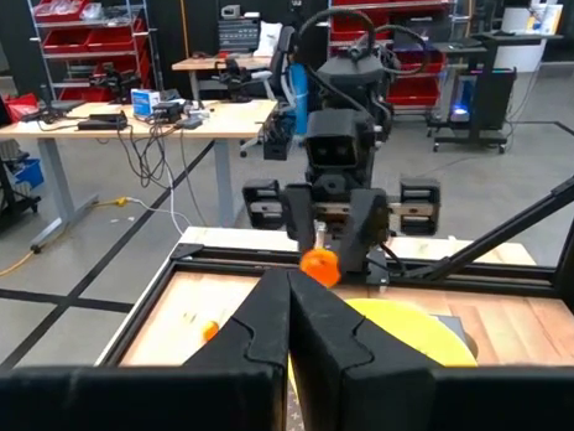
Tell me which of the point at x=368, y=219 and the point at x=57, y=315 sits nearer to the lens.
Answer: point at x=368, y=219
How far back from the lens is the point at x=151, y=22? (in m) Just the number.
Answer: 4.47
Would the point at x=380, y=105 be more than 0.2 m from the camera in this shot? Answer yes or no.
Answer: yes
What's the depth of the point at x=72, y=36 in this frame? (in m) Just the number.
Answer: 4.47
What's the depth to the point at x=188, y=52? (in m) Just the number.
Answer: 4.56
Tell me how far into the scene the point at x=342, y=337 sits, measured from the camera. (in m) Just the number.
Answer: 0.07
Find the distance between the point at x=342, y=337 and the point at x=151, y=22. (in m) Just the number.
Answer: 5.18
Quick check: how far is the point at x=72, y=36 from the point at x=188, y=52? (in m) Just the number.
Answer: 1.39
